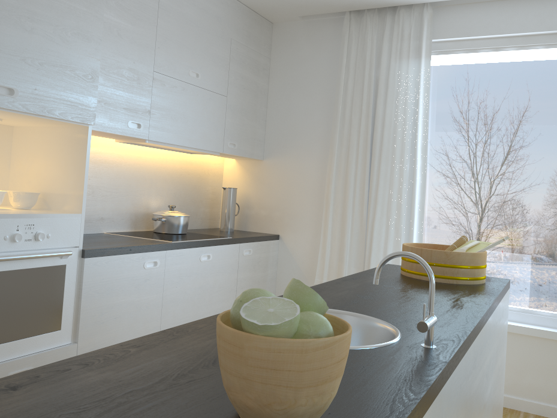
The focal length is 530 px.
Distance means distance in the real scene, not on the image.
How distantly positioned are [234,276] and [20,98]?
1.99 metres

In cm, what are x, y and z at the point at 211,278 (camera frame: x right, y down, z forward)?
(-44, 46, 352)

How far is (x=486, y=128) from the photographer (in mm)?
3674

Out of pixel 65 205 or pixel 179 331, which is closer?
pixel 179 331

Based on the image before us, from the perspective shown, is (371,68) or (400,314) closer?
(400,314)

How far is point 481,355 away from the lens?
5.56ft

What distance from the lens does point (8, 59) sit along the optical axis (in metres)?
2.11

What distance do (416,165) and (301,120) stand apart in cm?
102

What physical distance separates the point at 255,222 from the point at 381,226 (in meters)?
1.12

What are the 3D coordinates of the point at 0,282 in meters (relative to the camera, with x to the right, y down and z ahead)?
(-1.14, 0.30, 2.20)

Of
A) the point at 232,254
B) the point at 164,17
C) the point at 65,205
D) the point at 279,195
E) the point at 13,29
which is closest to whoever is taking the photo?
the point at 13,29

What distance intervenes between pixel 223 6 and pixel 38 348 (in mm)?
2549

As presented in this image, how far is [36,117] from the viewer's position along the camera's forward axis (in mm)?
2287

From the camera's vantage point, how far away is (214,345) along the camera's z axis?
1.16 metres

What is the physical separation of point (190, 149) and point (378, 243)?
148 centimetres

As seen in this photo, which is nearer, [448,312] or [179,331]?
[179,331]

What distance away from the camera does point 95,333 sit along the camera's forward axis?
267 centimetres

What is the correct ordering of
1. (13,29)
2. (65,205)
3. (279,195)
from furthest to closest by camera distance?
(279,195), (65,205), (13,29)

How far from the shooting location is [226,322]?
0.85 metres

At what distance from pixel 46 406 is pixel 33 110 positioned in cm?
175

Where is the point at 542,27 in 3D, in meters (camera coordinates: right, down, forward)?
(1.73, -1.19, 3.43)

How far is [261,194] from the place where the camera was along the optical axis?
14.5 ft

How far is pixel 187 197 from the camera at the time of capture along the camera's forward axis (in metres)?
4.17
